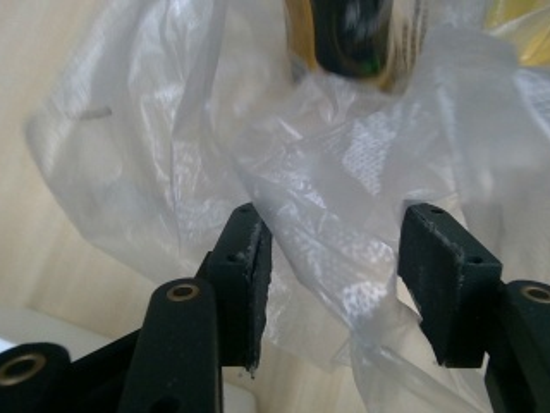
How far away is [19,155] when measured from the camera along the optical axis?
257 mm

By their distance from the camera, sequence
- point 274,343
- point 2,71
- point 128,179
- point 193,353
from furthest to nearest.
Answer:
1. point 2,71
2. point 128,179
3. point 274,343
4. point 193,353

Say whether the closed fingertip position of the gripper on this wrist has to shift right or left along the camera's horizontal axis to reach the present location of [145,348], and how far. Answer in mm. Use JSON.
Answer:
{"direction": "left", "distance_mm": 38}

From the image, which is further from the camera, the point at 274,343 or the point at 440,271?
the point at 274,343

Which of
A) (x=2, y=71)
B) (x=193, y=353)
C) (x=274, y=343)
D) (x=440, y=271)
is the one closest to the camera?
(x=193, y=353)

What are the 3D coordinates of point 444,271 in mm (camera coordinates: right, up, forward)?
(36, -14, 76)

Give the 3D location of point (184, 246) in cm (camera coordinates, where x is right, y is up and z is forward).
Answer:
(-5.0, -2.3, 21.5)

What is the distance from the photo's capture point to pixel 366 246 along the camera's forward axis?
94mm

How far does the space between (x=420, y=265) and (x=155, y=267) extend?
0.172 metres

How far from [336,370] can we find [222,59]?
0.187 meters

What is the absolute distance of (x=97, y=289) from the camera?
228mm

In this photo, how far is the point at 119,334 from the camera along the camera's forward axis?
0.718ft

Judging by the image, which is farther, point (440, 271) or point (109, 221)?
point (109, 221)

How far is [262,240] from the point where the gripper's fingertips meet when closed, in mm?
30

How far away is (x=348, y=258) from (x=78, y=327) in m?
0.189

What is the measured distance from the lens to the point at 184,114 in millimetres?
218

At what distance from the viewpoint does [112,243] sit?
230mm

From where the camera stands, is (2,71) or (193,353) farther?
(2,71)

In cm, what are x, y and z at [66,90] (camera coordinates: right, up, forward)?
(-14.0, 7.8, 26.2)

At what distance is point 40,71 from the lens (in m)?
0.270

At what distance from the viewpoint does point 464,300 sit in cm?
7.1

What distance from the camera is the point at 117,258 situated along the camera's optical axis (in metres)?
0.229

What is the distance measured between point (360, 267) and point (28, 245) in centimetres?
22.7

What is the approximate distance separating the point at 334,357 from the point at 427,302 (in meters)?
0.121

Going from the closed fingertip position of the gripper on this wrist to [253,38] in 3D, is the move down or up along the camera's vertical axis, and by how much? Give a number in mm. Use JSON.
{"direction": "up", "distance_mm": 107}

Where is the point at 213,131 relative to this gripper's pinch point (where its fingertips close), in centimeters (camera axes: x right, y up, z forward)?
(-5.5, 5.3, 11.7)

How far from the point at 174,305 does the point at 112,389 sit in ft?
0.053
